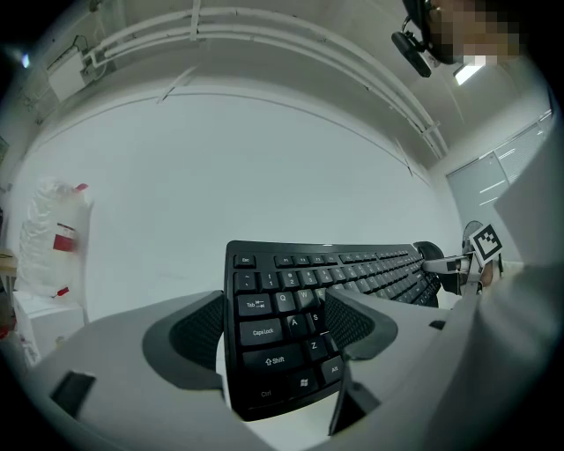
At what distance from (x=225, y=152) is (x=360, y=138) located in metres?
1.141

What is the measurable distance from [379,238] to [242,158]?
0.873 metres

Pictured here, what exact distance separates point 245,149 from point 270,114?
0.389 meters

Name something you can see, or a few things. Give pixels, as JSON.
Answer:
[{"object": "keyboard", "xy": [352, 273]}]

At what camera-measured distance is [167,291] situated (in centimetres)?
35.1

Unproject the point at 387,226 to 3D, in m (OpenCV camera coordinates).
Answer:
(0.707, 0.010, 0.755)

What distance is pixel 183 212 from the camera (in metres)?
0.436

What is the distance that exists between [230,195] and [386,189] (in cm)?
110.1

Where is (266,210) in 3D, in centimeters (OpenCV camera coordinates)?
(-6.1, -6.2, 53.3)

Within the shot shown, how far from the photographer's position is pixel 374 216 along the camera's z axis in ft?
2.409

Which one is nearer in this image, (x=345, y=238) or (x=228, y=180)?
(x=228, y=180)

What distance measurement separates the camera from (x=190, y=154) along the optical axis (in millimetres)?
499

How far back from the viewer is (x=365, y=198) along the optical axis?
743 millimetres

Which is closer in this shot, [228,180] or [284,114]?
[228,180]

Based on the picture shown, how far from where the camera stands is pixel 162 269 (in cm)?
36.5

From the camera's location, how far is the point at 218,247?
44.3 centimetres

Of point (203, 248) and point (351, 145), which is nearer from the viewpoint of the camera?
point (203, 248)

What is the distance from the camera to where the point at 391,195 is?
87.9 centimetres
